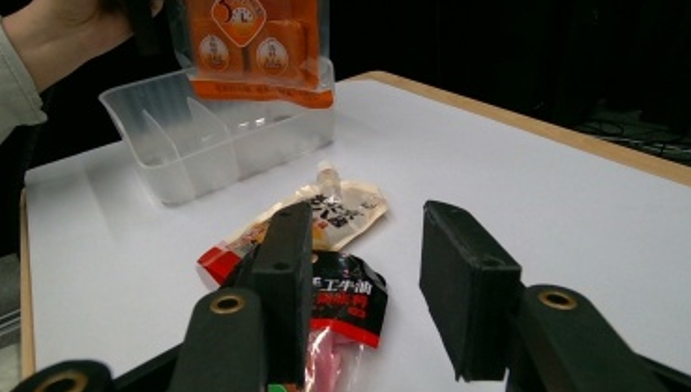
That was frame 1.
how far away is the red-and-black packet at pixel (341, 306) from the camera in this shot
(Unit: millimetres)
254
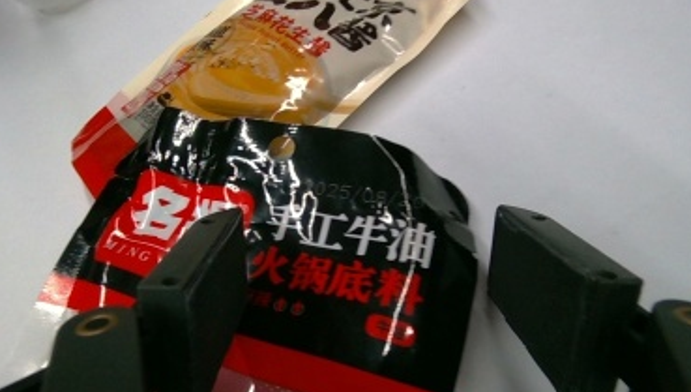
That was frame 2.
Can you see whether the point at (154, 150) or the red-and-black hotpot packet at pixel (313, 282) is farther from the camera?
point at (154, 150)
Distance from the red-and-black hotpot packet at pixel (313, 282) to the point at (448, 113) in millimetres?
77
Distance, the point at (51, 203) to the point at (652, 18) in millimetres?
228
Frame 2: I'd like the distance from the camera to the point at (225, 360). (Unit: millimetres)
90
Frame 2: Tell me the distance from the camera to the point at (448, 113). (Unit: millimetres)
139
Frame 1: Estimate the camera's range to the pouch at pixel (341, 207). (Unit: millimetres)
368
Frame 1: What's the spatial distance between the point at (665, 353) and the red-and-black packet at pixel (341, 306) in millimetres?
188
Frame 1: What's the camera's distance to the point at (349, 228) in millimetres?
338
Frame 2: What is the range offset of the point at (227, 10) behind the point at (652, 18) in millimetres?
37
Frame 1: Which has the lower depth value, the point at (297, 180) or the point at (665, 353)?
point at (665, 353)
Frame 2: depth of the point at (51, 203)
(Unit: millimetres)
154
